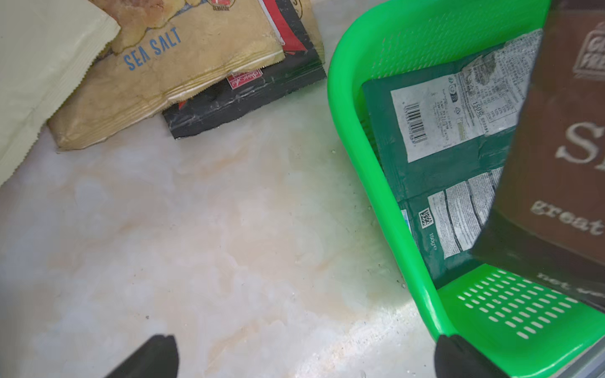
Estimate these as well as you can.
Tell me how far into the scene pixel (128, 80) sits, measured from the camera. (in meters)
0.232 m.

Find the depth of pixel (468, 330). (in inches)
8.7 in.

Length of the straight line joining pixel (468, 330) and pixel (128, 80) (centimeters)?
33.3 cm.

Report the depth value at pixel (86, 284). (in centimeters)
23.0 cm.

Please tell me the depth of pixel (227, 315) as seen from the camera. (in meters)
0.248 m.

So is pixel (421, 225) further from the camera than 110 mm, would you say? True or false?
True.

